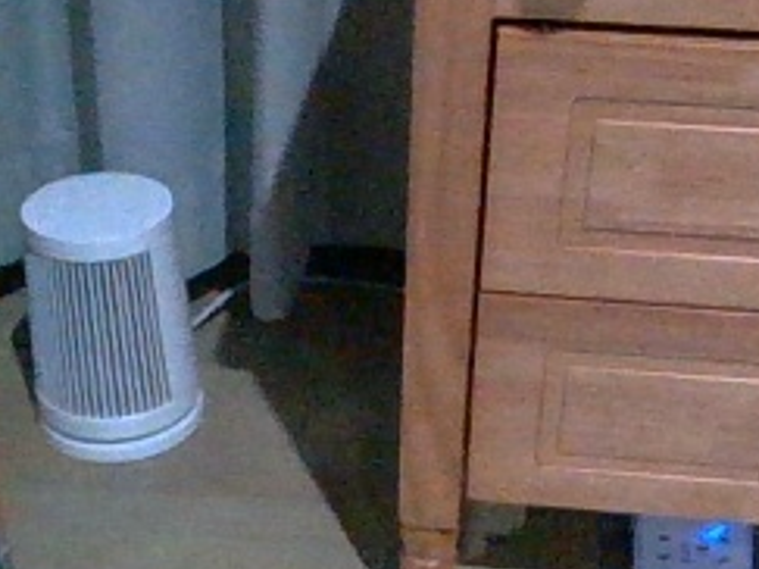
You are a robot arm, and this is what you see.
- With the gripper opened to 5 cm, will the white ribbed heater fit between the fingers? Answer yes or no.
- no
- What would a ruler say the white ribbed heater is, lengthwise? Reply in plain English.
- The span of the white ribbed heater along its longest direction is 21.0 cm.
- Depth of the white ribbed heater from the viewer? Reply in plain English.
- In this image, the depth of the white ribbed heater is roughly 87.0 cm.
